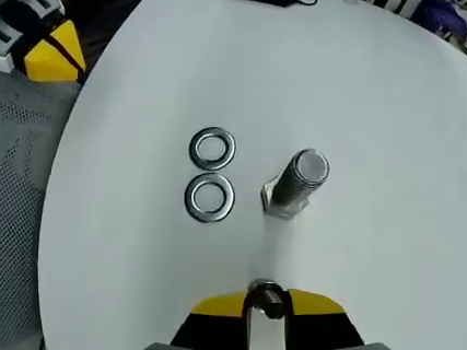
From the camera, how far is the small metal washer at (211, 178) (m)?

0.166 meters

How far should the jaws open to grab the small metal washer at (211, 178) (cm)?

3.6 centimeters

